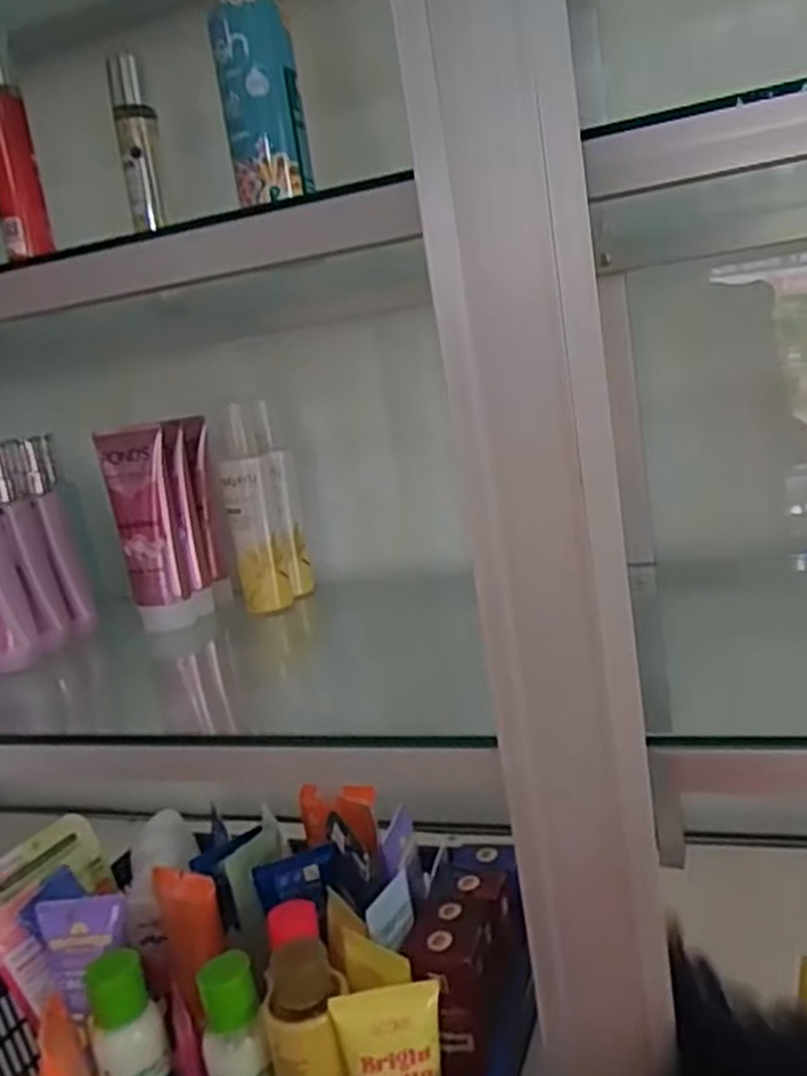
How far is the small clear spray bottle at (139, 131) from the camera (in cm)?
57.5
